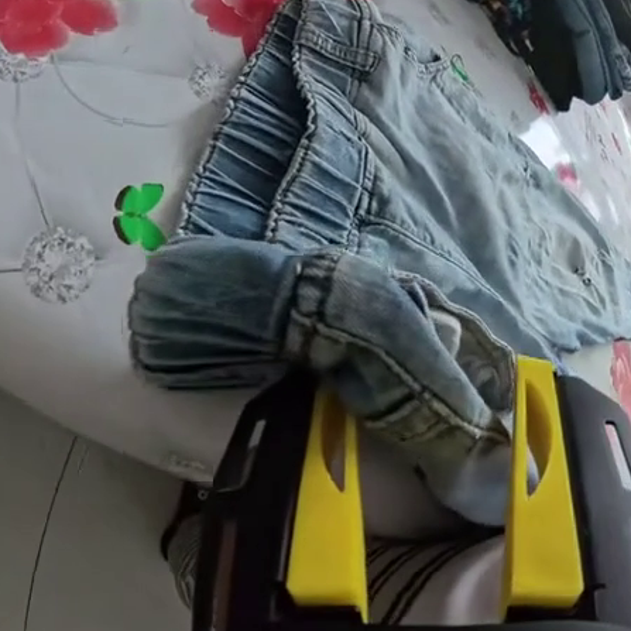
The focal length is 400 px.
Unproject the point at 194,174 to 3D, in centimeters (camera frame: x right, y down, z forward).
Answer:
(-7.5, -8.2, 23.1)

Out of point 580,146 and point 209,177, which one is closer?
point 209,177

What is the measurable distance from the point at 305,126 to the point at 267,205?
0.073 metres

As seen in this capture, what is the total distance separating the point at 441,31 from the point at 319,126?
352 millimetres

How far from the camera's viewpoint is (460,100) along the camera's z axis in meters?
0.420

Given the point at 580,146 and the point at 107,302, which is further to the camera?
the point at 580,146

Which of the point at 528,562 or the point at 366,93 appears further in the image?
the point at 366,93

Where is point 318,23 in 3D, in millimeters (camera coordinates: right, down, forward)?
(-15, -237, 284)

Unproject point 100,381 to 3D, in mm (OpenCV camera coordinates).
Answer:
(-111, 30, 191)

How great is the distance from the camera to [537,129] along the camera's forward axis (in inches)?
23.07

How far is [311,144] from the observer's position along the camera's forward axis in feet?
0.831

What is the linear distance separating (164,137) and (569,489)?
259mm

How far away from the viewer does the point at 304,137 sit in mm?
258

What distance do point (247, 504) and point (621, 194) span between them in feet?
4.429

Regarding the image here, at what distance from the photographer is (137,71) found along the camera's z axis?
22.2cm

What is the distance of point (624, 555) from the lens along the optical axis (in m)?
0.048

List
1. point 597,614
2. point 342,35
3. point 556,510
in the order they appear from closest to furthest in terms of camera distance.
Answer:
point 597,614
point 556,510
point 342,35

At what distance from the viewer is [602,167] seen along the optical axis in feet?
2.803

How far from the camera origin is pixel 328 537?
0.225 ft

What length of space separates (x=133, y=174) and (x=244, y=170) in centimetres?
6.9

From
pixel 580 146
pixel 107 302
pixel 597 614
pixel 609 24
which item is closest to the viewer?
pixel 597 614

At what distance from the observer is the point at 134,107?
0.716 feet

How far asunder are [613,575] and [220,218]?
23.7 cm
